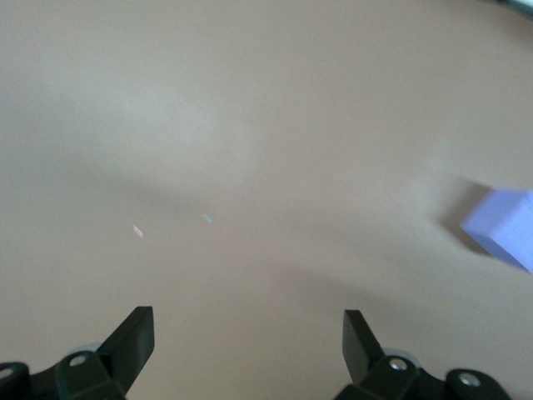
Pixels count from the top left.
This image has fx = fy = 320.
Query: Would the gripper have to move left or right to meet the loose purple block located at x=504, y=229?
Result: Right
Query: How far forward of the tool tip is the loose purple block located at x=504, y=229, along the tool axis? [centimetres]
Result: 16.1 cm
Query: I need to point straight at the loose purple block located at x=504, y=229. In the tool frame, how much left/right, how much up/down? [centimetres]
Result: Right: 24.7 cm; up: 2.2 cm
